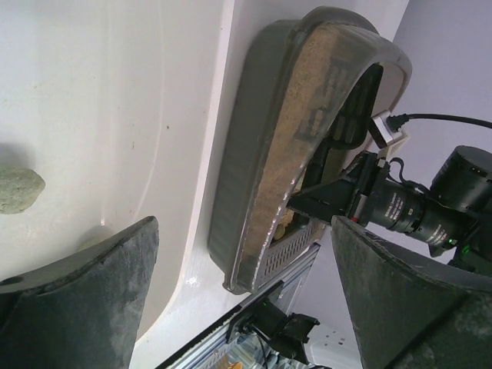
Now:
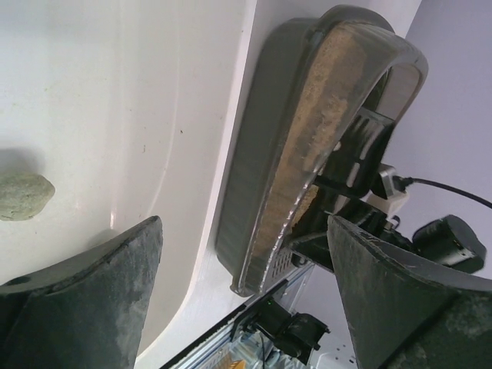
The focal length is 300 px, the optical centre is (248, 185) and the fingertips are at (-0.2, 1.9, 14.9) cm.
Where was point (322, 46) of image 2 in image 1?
[305, 46]
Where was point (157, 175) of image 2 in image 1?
[146, 171]
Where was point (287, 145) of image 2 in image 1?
[274, 142]
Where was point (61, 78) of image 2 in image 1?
[50, 75]
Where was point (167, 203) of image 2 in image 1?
[156, 199]
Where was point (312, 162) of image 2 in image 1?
[299, 158]
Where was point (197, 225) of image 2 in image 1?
[185, 223]
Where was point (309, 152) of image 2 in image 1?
[296, 149]
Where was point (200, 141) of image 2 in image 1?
[185, 136]
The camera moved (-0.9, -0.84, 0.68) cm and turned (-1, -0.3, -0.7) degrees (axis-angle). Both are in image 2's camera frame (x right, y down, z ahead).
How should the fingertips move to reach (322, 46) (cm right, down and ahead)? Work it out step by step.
In image 1: (305, 46)
Lens distortion: small
With the camera's turn undone = (305, 46) rotated by (1, 0.3, 0.7) degrees = (309, 40)
Shift in x = 309 - 322 = -13 px
Pixels from centre = 309 - 248 = 61 px
Depth = (focal length * move right - pixels from centre * move ahead) / shift = (300 * (-0.9) - 61 * 0.68) / (-13) = (-270 - 41.48) / (-13) = -311.48 / (-13) = 24.0 cm
Right of the camera = (x - centre x) * depth / focal length = (322 - 248) * 24.0 / 300 = 5.9 cm
Down from the camera = (y - centre y) * depth / focal length = (46 - 185) * 24.0 / 300 = -11.1 cm
From the fingertips = (right, down, depth) - fingertips = (5.9, -11.1, 24.0) - (-0.2, 1.9, 14.9) = (6.1, -13.0, 9.1) cm
Is that point where the fingertips would close? no
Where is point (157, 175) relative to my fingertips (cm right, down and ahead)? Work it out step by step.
In image 1: (146, 171)
Lens distortion: small, but the point shifts too little to triangulate reliably
Depth by eye ~ 21.4 cm
Right of the camera = (x - centre x) * depth / focal length = (157 - 248) * 21.4 / 300 = -6.5 cm
Down from the camera = (y - centre y) * depth / focal length = (175 - 185) * 21.4 / 300 = -0.7 cm
From the fingertips = (right, down, depth) - fingertips = (-6.5, -0.7, 21.4) - (-0.2, 1.9, 14.9) = (-6.3, -2.6, 6.5) cm
Is that point where the fingertips would close? no
